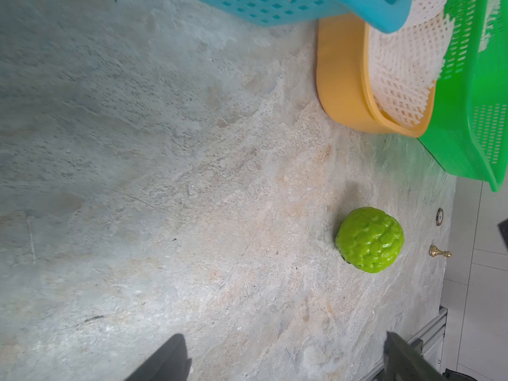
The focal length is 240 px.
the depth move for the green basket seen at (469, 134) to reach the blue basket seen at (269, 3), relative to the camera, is closer
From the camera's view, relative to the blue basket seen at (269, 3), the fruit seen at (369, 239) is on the right.
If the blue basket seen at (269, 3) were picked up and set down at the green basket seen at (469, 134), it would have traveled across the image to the right.
